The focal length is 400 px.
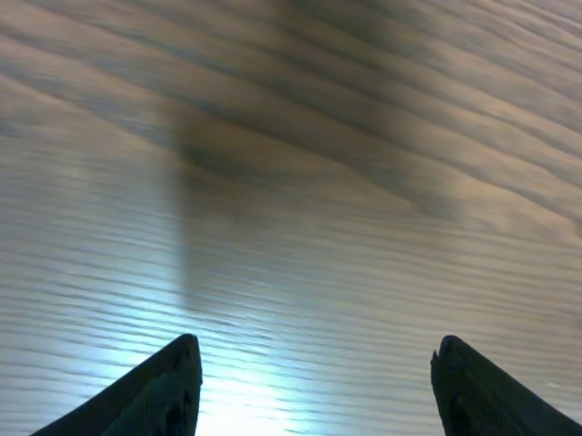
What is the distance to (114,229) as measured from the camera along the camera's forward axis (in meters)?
0.15

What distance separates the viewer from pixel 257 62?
0.487 ft

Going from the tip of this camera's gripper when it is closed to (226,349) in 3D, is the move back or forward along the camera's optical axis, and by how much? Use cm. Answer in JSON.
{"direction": "forward", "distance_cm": 6.0}

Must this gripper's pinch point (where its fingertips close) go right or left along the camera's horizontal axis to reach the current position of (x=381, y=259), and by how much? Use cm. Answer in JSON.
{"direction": "right", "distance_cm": 3.3}

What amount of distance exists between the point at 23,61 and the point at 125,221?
0.207 ft

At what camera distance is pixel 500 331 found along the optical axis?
0.17 m

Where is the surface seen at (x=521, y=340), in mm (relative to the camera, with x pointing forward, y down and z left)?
(174, 57, -106)

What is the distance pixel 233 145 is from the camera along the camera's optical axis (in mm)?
150

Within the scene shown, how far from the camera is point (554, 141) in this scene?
0.553 feet

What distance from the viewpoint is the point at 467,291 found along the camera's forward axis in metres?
0.17

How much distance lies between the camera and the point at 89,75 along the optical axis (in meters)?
0.14

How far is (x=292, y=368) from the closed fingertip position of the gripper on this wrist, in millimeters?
70

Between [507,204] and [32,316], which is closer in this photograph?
[32,316]

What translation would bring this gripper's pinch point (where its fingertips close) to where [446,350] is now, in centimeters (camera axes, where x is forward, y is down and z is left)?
(-0.9, -0.4, -3.0)

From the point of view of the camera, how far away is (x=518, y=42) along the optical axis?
0.16m

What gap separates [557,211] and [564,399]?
9.2cm

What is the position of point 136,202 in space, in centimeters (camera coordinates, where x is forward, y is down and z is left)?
(14.7, -0.6, 5.6)

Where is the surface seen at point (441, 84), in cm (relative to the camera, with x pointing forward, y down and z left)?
(15.9, -5.6, -6.3)

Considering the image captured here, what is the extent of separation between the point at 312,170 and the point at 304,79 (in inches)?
1.37

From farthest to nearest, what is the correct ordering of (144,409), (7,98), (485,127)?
(485,127), (7,98), (144,409)

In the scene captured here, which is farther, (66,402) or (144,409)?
(66,402)

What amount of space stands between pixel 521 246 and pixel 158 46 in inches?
6.71

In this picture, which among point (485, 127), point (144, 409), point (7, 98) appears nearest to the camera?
point (144, 409)

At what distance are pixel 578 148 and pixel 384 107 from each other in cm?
9.5

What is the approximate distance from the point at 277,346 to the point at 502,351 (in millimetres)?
104

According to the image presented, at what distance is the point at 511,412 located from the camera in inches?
2.27

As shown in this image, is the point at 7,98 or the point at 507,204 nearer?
the point at 7,98
